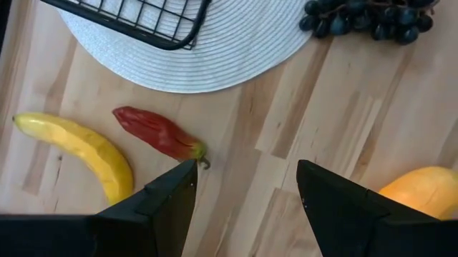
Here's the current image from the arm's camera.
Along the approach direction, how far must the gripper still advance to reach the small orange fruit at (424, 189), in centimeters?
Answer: 12.6 centimeters.
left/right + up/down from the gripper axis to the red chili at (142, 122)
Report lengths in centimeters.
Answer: Left 12.1 centimeters, down 3.4 centimeters.
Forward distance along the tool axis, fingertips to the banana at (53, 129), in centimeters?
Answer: 17.2 centimeters.
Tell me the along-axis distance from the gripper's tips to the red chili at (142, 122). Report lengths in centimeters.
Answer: 17.7 centimeters.
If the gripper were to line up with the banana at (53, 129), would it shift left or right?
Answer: Left.
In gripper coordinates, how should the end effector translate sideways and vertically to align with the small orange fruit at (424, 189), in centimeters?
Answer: Right 21.0 centimeters, down 9.7 centimeters.
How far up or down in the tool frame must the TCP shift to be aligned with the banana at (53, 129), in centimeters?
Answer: Down 4.1 centimeters.
